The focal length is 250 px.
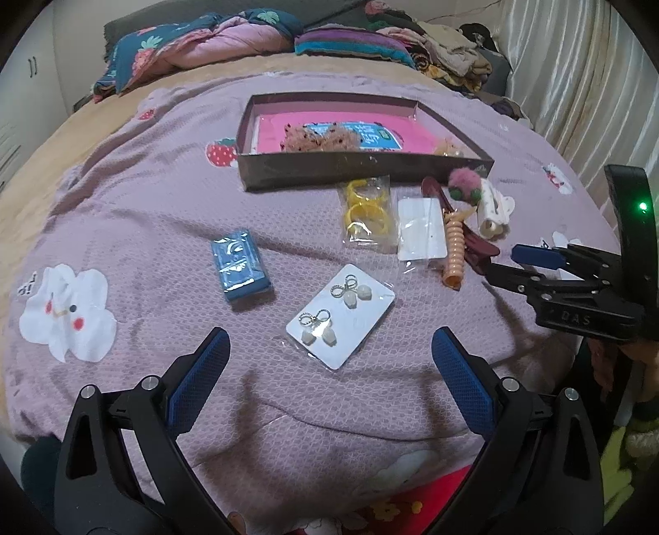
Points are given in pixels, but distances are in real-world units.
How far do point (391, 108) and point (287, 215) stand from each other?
33.9 centimetres

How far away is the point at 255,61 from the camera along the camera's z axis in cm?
77.6

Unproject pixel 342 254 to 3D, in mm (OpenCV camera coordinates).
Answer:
(10, -6, 189)

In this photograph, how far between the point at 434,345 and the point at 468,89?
206.6 centimetres

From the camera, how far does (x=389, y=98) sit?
380 mm

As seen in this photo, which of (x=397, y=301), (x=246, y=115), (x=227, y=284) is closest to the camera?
(x=227, y=284)

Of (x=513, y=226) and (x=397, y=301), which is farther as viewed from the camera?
(x=513, y=226)

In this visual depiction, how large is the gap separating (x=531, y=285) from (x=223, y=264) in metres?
0.209

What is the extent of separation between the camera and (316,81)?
496 mm

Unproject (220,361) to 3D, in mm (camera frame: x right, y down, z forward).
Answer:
(-47, 43, 97)

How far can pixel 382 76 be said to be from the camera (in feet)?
2.211

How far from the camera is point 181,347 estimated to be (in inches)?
5.55

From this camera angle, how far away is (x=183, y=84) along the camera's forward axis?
0.595 meters

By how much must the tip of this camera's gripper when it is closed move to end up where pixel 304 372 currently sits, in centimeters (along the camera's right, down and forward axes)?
(-1.4, 2.9, 0.8)

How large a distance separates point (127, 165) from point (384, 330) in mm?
374

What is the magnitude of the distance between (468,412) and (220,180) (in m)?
0.274

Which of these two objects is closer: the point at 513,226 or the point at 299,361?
the point at 299,361

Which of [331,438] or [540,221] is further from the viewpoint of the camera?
[540,221]

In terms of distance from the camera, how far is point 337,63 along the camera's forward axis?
762 mm

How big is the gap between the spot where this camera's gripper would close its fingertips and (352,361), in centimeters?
3.0

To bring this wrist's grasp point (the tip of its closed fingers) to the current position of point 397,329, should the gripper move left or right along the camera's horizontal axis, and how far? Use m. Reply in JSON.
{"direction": "right", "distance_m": 0.045}

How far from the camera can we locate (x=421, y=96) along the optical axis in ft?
1.644

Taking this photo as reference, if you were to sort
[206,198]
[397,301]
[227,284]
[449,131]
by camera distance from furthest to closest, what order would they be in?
[449,131], [206,198], [397,301], [227,284]

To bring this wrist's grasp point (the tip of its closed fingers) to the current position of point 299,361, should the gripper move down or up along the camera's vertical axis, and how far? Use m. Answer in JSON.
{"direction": "down", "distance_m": 0.024}

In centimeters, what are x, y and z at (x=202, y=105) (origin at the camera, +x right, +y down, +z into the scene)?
(-23.9, -29.6, 36.7)

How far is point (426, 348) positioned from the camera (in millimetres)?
150

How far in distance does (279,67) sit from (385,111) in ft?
1.792
